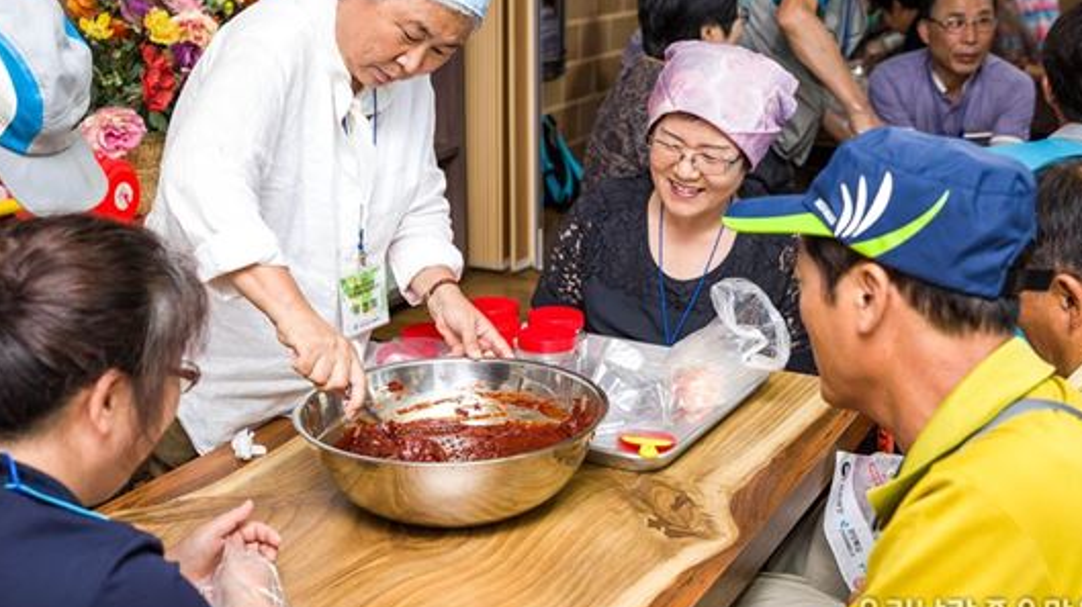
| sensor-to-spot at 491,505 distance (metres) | 1.84 |
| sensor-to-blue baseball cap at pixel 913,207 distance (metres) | 1.60 |
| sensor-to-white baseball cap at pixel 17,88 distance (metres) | 1.81 |
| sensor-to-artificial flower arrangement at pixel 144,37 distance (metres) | 2.87 |
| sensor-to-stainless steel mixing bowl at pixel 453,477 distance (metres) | 1.79 |
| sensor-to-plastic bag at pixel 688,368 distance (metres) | 2.26 |
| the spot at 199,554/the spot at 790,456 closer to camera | spot at 199,554 |
